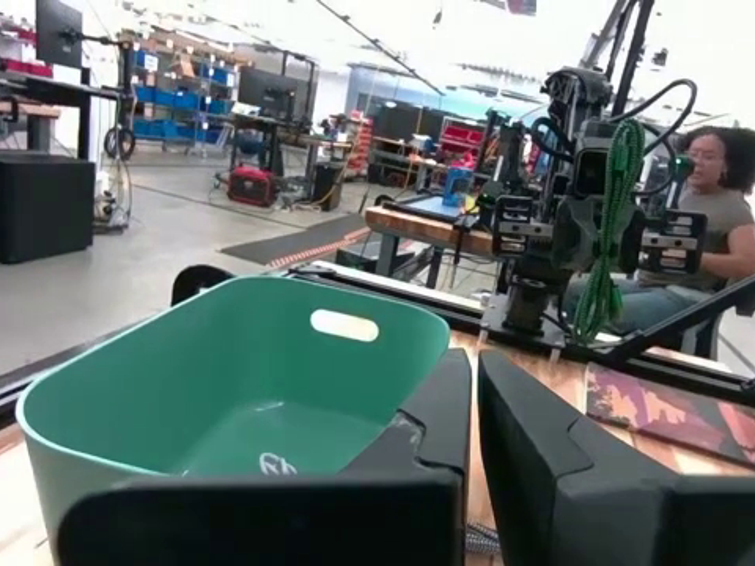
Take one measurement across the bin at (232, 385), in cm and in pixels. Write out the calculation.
Real span ≈ 28.1 cm
Edges: (25, 438), (447, 336)
Span in the image = √((447 - 25)² + (438 - 336)²) = 434 px
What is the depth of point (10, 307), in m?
2.328
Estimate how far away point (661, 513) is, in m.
0.037
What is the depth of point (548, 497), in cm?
6.1
